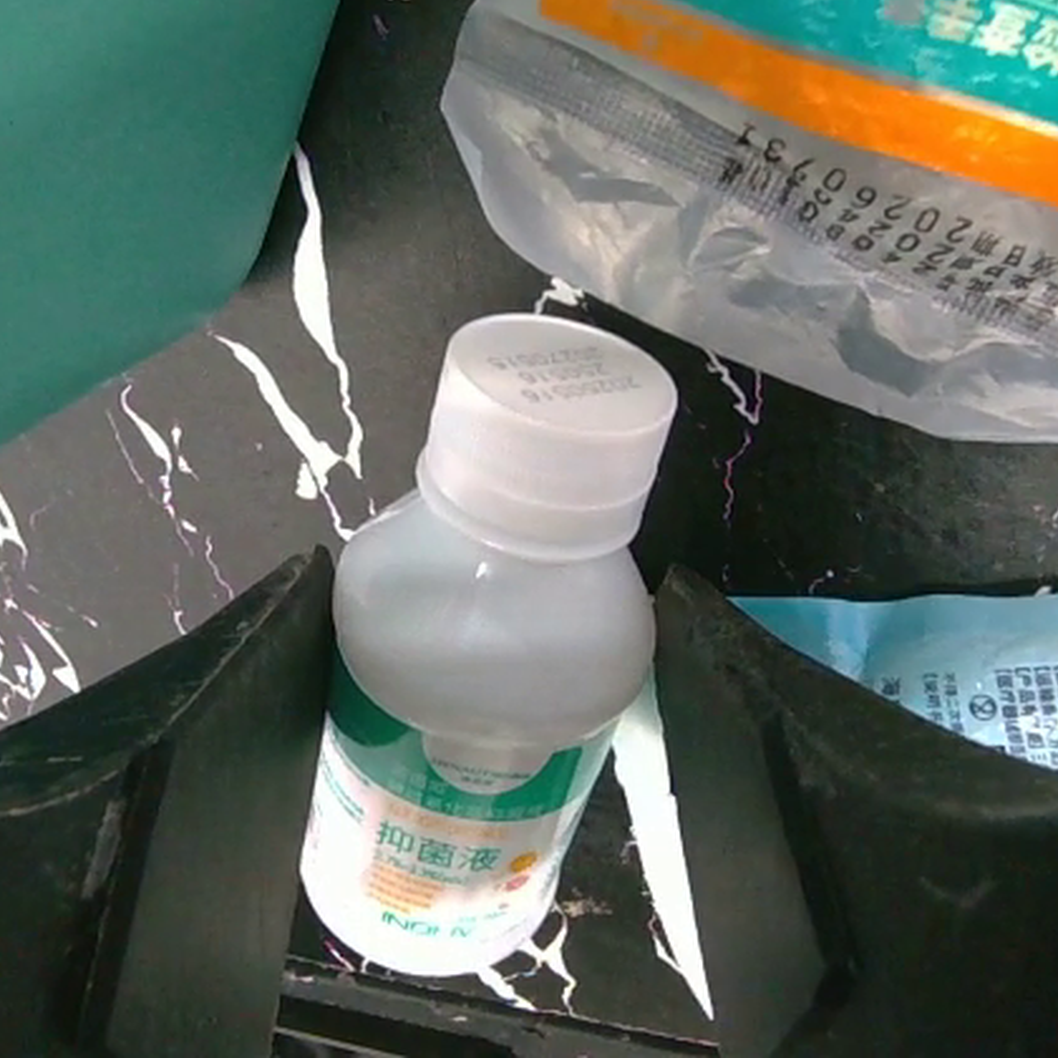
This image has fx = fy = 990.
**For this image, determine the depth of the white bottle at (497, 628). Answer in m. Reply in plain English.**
Looks like 0.121 m.

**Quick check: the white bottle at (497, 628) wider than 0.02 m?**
yep

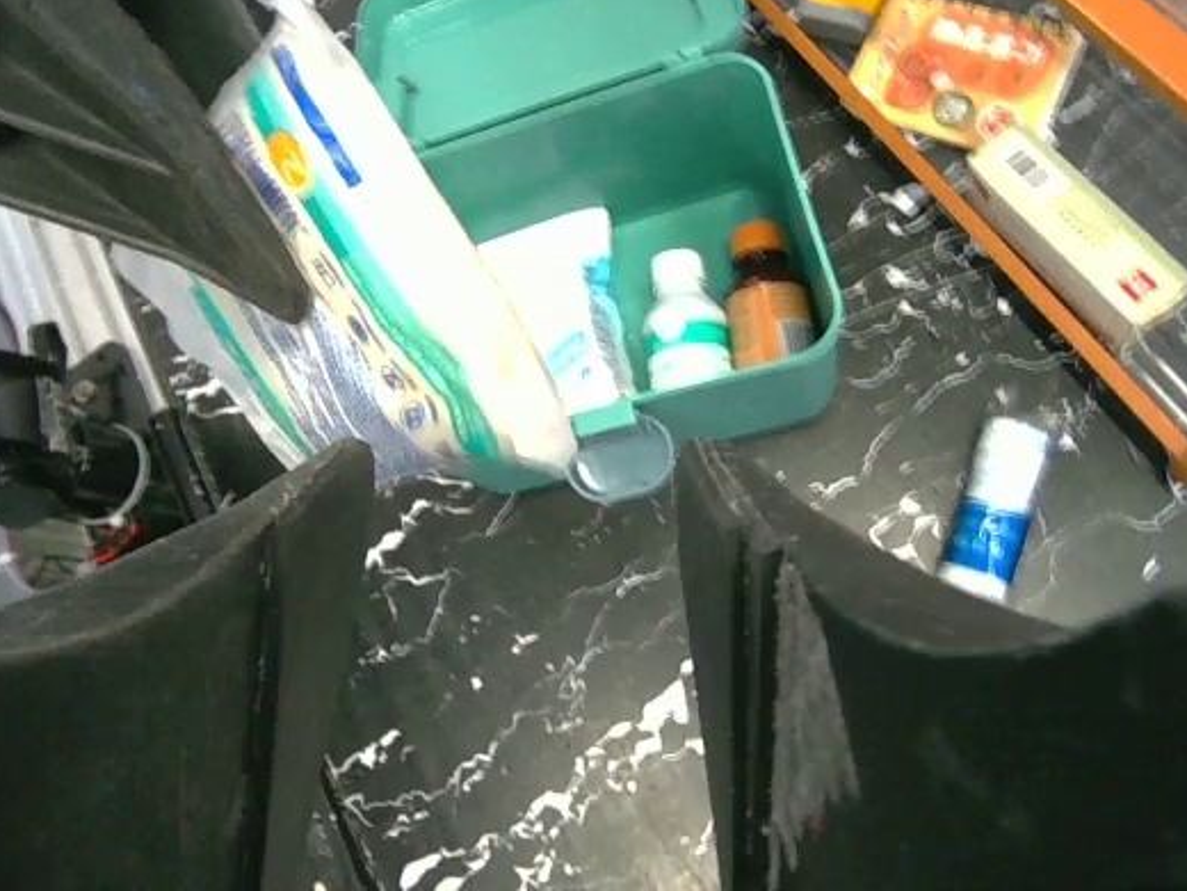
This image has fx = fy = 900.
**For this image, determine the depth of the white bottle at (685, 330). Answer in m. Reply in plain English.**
Looks like 0.466 m.

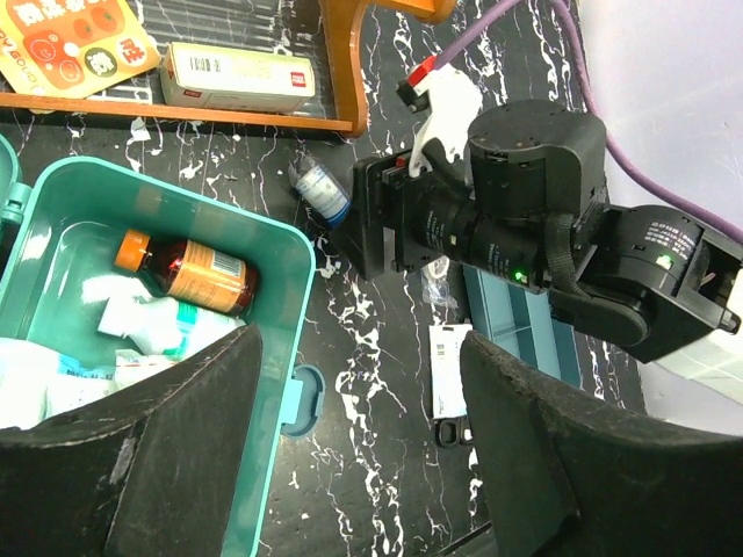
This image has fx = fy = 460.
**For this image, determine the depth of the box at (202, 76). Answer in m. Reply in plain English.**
Looks like 0.339 m.

